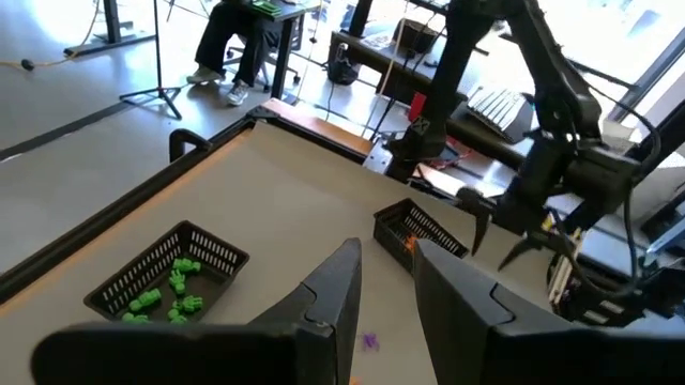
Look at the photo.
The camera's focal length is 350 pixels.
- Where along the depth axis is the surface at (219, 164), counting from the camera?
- 666 millimeters
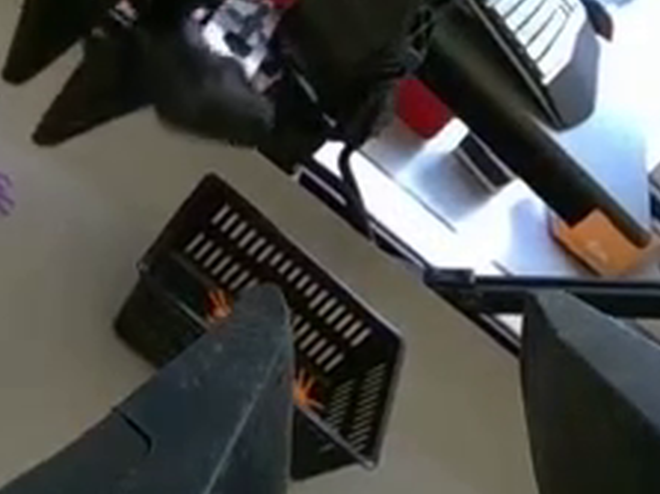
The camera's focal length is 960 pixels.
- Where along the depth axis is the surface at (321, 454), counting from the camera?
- 482 millimeters
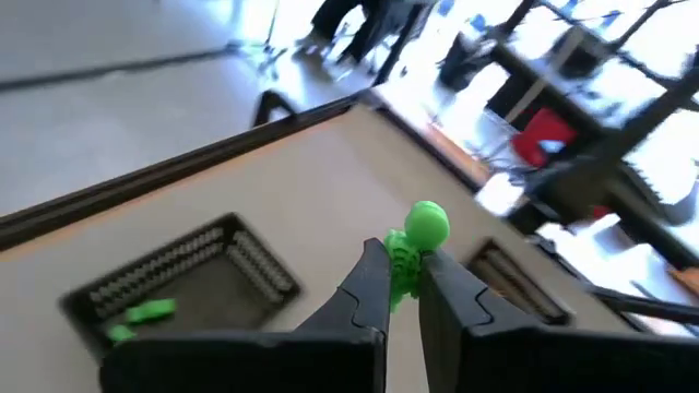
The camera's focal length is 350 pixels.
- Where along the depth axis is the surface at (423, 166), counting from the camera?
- 618 millimeters
